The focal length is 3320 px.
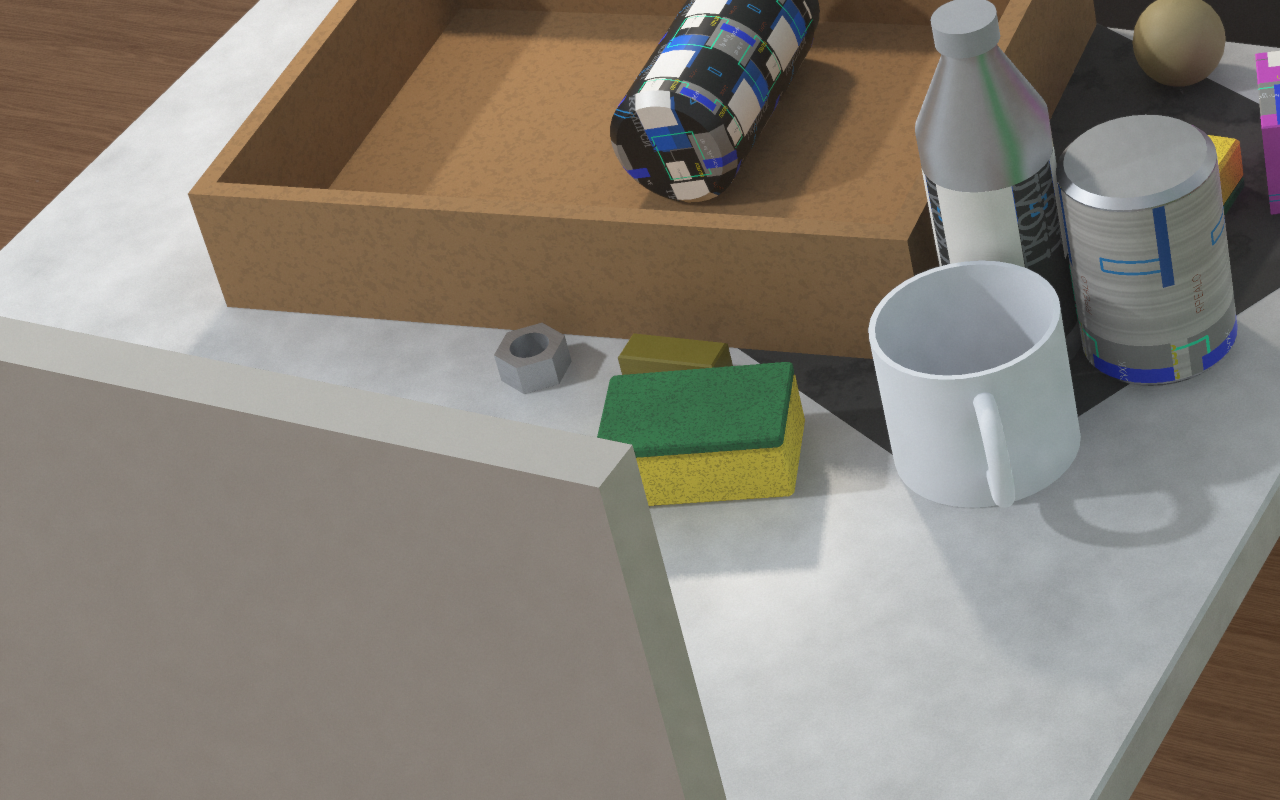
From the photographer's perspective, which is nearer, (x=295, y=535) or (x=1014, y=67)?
(x=295, y=535)

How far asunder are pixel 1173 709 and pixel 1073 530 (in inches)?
4.26

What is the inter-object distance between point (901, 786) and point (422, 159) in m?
0.590

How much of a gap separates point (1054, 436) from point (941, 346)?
8.3cm

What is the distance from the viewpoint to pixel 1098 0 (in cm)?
224.3

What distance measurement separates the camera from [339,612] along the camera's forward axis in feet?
3.518

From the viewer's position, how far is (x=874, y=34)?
6.098 feet

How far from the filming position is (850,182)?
5.741 ft

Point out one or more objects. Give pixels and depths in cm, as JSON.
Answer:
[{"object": "ball", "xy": [1179, 41], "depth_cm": 172.9}, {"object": "bottle", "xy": [991, 158], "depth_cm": 151.6}]

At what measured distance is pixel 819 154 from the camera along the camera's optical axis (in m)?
1.776

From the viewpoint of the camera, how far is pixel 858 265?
159.6 centimetres

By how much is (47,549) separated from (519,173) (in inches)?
28.32

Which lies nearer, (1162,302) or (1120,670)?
(1120,670)

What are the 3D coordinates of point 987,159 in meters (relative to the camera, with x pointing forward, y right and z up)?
(1.516, 0.159, 0.110)

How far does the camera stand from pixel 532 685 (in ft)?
3.424

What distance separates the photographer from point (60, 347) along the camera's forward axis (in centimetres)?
107.7

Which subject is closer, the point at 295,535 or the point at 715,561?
the point at 295,535

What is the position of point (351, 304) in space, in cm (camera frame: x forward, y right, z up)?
(174.6, -15.2, 5.0)
